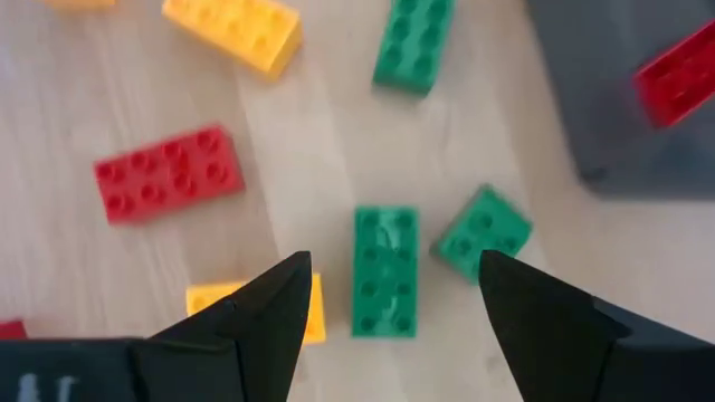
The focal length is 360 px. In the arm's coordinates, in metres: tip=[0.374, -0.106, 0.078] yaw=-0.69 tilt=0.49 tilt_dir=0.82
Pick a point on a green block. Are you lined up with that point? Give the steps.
Green block: at (489, 228)
Where the gripper would land: (378, 259)
Gap right in the picture ≈ 0.054 m
Gap up in the picture ≈ 0.015 m
Picture right, in the arm's axes = (cos(yaw), sin(yaw)) = (cos(-0.69), sin(-0.69)) = (0.771, -0.637)
Picture up, in the arm's axes = (-sin(yaw), cos(yaw)) = (0.637, 0.771)
Move = gap right × picture right + gap up × picture up = 0.054 × (0.771, -0.637) + 0.015 × (0.637, 0.771) = (0.051, -0.023) m
New position = tip + move = (0.374, -0.106) + (0.051, -0.023) = (0.425, -0.129) m
Length of the move = √(0.051² + (-0.023)²) = 0.056 m
Lined up (within 0.02 m)? 0.056 ≥ 0.02, so no
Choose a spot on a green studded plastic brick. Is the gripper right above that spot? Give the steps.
Green studded plastic brick: at (385, 223)
Where the gripper would land: (378, 259)
Gap right in the picture ≈ 0.003 m
Gap up in the picture ≈ 0.017 m
Picture right, in the arm's axes = (cos(yaw), sin(yaw)) = (cos(-0.69), sin(-0.69)) = (0.771, -0.637)
Picture up, in the arm's axes = (-sin(yaw), cos(yaw)) = (0.637, 0.771)
Move = gap right × picture right + gap up × picture up = 0.003 × (0.771, -0.637) + 0.017 × (0.637, 0.771) = (0.013, 0.011) m
New position = tip + move = (0.374, -0.106) + (0.013, 0.011) = (0.387, -0.095) m
Length of the move = √(0.013² + 0.011²) = 0.017 m
Lined up (within 0.02 m)? 0.017 < 0.02, so yes
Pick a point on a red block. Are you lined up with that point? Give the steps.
Red block: at (182, 171)
Where the gripper would land: (378, 259)
Gap right in the picture ≈ -0.093 m
Gap up in the picture ≈ 0.041 m
Picture right, in the arm's axes = (cos(yaw), sin(yaw)) = (cos(-0.69), sin(-0.69)) = (0.771, -0.637)
Picture up, in the arm's axes = (-sin(yaw), cos(yaw)) = (0.637, 0.771)
Move = gap right × picture right + gap up × picture up = -0.093 × (0.771, -0.637) + 0.041 × (0.637, 0.771) = (-0.046, 0.091) m
New position = tip + move = (0.374, -0.106) + (-0.046, 0.091) = (0.328, -0.015) m
Length of the move = √((-0.046)² + 0.091²) = 0.102 m
Lined up (within 0.02 m)? 0.102 ≥ 0.02, so no
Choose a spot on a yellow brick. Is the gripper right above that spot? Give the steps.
Yellow brick: at (251, 27)
Where the gripper would land: (378, 259)
Gap right in the picture ≈ -0.063 m
Gap up in the picture ≈ 0.114 m
Picture right, in the arm's axes = (cos(yaw), sin(yaw)) = (cos(-0.69), sin(-0.69)) = (0.771, -0.637)
Picture up, in the arm's axes = (-sin(yaw), cos(yaw)) = (0.637, 0.771)
Move = gap right × picture right + gap up × picture up = -0.063 × (0.771, -0.637) + 0.114 × (0.637, 0.771) = (0.024, 0.128) m
New position = tip + move = (0.374, -0.106) + (0.024, 0.128) = (0.398, 0.022) m
Length of the move = √(0.024² + 0.128²) = 0.130 m
Lined up (within 0.02 m)? 0.130 ≥ 0.02, so no
